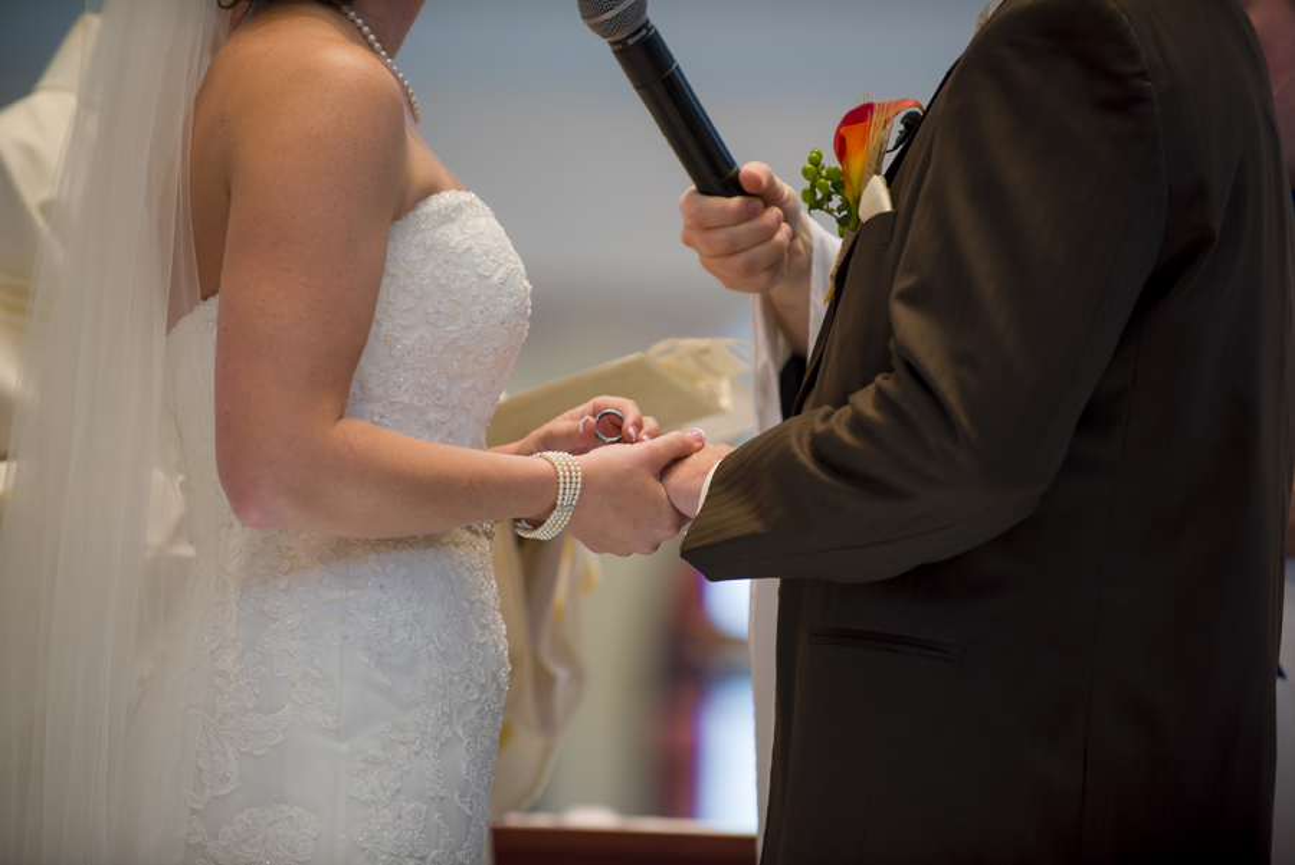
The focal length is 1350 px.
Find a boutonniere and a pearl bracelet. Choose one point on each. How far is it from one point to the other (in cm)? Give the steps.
Boutonniere: pixel (853, 166), depth ≈ 96.4 cm
Pearl bracelet: pixel (563, 501), depth ≈ 89.6 cm
Offset in the image plane ≈ 31.1 cm
Depth offset = 96.4 - 89.6 = 6.8 cm
Distance = √(offset in the image plane² + depth offset²) = √(31.1² + 6.8²) = 31.8 cm
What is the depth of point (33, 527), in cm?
86.0
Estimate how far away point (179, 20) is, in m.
0.896
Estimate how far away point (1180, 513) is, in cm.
73.7
